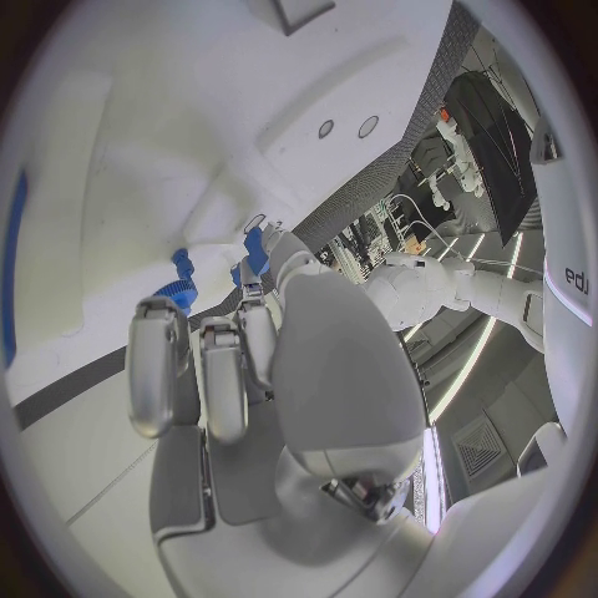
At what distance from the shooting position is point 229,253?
0.572ft

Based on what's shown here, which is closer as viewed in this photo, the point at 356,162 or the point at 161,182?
the point at 161,182

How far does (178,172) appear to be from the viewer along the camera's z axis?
0.06 m

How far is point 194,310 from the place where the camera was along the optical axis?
9.88 inches

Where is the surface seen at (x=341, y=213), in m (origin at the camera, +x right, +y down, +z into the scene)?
(0.114, -0.160, 0.366)

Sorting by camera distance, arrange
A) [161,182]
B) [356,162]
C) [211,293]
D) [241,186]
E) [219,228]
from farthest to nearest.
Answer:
1. [211,293]
2. [356,162]
3. [219,228]
4. [241,186]
5. [161,182]

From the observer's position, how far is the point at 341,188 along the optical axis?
0.23 metres

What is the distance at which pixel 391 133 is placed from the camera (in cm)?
13.6

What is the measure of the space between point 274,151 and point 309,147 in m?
0.03

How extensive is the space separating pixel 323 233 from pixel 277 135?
1.197 ft

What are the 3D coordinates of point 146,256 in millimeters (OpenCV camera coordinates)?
(-97, -23, 85)

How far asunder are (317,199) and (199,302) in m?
0.20

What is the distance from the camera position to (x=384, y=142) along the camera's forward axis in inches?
5.75

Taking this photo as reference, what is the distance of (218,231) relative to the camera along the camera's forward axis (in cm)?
12.3

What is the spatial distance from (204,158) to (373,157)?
195 mm

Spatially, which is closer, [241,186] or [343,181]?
[241,186]

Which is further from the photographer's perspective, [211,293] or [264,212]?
[211,293]

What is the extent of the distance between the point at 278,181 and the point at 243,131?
0.173ft

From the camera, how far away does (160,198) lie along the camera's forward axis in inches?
2.51

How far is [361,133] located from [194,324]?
0.38 m

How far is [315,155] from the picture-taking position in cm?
11.0

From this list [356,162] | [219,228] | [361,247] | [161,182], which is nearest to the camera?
[161,182]

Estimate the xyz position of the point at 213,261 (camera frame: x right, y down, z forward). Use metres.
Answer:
(-0.083, -0.032, 0.164)
